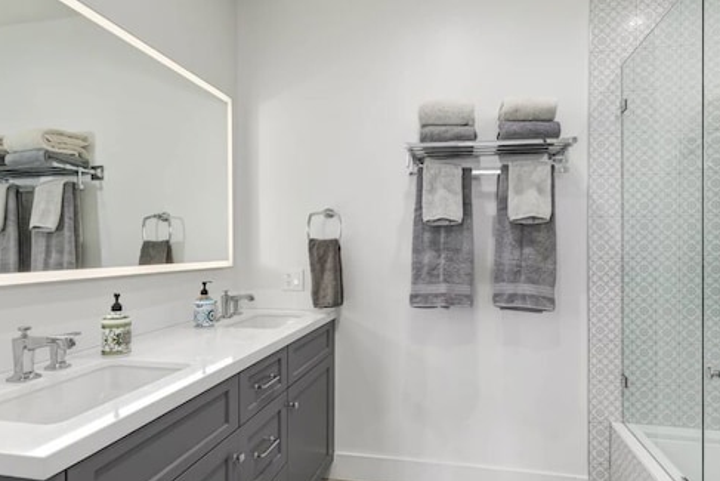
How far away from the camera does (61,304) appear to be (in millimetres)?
1575

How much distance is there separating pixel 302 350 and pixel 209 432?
80cm

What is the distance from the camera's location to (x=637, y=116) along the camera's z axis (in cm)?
216

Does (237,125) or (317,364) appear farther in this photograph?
(237,125)

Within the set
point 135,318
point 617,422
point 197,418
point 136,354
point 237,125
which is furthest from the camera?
point 237,125

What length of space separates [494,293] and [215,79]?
1.75m

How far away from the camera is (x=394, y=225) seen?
2532mm

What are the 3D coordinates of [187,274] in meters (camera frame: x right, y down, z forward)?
(-0.80, 0.16, 2.29)

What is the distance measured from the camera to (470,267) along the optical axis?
2.33 meters

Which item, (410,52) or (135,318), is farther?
(410,52)

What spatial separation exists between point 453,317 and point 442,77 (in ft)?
3.95

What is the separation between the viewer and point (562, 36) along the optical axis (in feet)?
7.80

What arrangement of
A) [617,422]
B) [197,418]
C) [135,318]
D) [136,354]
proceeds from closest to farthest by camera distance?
[197,418], [136,354], [135,318], [617,422]

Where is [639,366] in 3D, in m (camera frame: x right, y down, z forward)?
(1.25, 0.56, 2.17)

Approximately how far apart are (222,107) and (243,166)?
33cm

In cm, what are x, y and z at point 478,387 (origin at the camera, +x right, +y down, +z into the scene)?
(59, 73, 242)

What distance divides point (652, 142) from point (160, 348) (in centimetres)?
211

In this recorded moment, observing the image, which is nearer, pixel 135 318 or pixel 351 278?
pixel 135 318

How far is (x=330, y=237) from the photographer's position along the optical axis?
261 cm

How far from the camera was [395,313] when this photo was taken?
2.53 metres

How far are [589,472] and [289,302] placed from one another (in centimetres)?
170

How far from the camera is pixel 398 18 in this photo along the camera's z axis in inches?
101

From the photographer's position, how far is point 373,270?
256 cm
